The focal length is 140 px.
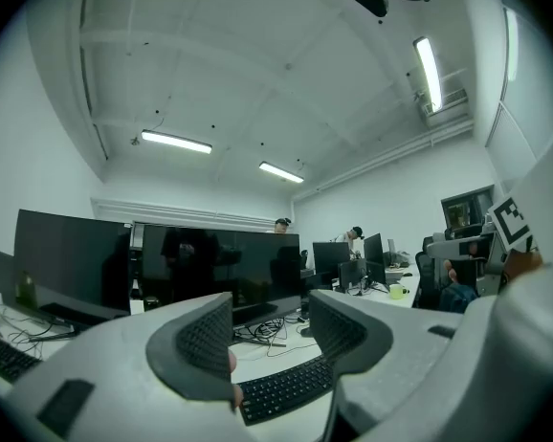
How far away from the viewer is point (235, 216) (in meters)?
3.68

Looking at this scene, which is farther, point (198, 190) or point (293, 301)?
point (198, 190)

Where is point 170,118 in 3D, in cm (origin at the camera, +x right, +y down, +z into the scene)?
(-190.8, -188.8, 193.6)

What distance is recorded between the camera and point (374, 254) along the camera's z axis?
1051mm

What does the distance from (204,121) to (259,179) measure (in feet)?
7.35

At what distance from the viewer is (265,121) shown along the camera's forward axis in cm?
243.0

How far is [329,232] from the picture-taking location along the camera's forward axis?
3.82 metres

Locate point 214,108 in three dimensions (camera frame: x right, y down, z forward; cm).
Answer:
(-104.8, -194.4, 200.2)

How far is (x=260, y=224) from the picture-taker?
4.18 metres

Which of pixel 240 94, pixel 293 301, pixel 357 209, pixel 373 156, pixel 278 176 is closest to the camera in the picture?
pixel 293 301

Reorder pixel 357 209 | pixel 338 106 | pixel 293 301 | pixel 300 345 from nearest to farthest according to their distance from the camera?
pixel 300 345
pixel 293 301
pixel 338 106
pixel 357 209

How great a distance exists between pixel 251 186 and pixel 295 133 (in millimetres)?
1952

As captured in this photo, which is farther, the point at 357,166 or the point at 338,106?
the point at 357,166

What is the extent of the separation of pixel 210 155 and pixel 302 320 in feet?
11.73

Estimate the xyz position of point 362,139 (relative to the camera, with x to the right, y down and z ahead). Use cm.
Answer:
(197.0, -187.8, 279.9)

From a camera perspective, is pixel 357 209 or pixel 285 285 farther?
pixel 357 209

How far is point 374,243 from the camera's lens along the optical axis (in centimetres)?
104.8

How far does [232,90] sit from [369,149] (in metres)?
3.14

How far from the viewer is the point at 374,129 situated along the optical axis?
249.2 cm

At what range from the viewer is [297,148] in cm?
320.4

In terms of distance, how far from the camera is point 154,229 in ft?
1.19

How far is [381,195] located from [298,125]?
232.9 cm

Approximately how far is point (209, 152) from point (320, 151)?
2569 mm
